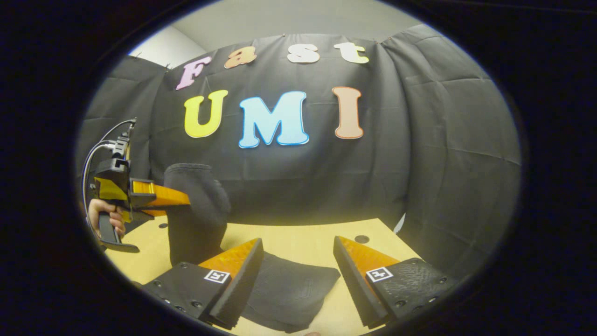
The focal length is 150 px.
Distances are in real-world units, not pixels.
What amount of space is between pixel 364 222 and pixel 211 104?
107.9 cm

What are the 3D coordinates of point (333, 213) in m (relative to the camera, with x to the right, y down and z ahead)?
(0.183, 0.256, 0.753)

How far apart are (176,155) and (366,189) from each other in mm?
1175

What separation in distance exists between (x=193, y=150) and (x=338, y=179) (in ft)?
2.765

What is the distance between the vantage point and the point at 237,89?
0.665 m

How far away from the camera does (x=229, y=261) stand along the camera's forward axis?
8.4cm

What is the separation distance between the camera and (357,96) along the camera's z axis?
2.084 ft

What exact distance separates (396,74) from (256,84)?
837 mm

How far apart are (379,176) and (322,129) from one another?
404 millimetres

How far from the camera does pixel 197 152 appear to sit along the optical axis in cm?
71.8

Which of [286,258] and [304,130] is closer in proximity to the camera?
[286,258]

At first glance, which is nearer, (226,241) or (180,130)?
(226,241)

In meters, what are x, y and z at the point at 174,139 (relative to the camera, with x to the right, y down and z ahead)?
(-0.824, -0.238, 0.702)

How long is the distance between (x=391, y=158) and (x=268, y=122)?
2.187 ft

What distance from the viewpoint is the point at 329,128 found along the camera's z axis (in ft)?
2.225

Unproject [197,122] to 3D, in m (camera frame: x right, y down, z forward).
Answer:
(-0.608, -0.328, 0.690)

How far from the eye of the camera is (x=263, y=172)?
28.60 inches

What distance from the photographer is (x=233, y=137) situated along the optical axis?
70.5cm

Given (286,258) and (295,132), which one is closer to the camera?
(286,258)

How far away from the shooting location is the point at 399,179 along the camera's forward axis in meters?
0.689

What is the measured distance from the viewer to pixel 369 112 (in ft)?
2.158
